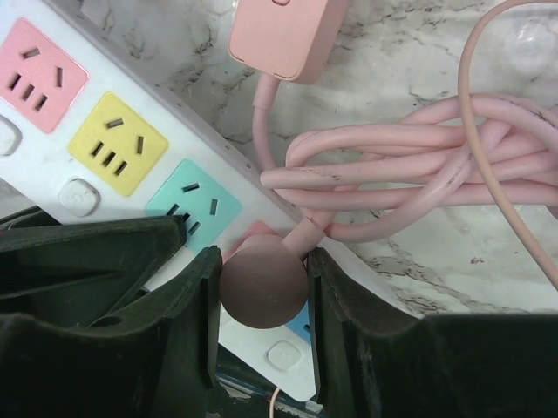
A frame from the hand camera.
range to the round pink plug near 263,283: 12.9 centimetres
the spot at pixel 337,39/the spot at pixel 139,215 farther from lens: the spot at pixel 337,39
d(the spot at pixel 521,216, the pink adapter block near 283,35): 16.5 centimetres
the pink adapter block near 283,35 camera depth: 13.9 centimetres
